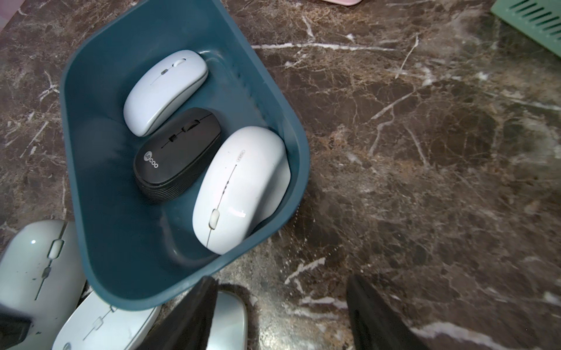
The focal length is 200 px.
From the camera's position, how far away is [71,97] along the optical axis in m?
0.18

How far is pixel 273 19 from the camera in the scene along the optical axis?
0.24 m

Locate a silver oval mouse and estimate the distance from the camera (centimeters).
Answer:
(230, 318), 14.7 centimeters

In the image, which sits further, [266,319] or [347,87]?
[347,87]

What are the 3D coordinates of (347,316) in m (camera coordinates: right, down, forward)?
(0.052, 0.099, 0.147)

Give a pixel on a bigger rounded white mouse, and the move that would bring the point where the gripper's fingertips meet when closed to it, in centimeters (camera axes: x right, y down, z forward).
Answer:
(239, 187), offset (-3.1, -4.2, 6.0)

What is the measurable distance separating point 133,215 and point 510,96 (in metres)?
0.34

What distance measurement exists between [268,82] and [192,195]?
12.5 cm

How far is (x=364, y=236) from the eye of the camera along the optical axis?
160 millimetres

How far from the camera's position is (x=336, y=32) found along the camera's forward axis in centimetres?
21.9

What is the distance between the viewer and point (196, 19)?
21.6cm

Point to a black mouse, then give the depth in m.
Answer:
(179, 154), 0.179 m

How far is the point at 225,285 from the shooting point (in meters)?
0.17

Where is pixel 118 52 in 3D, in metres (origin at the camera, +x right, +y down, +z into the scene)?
(-0.169, -0.121, 0.207)

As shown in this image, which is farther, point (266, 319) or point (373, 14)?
point (373, 14)

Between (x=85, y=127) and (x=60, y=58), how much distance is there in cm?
25.3

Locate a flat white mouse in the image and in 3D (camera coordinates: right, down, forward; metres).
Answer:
[165,90], at (-0.120, -0.085, 0.209)

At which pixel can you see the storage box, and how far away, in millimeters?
(97, 181), 162 millimeters

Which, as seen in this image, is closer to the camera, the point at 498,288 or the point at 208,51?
the point at 498,288

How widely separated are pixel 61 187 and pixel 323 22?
36.3cm

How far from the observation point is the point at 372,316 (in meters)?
0.07

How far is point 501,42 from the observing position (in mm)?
180
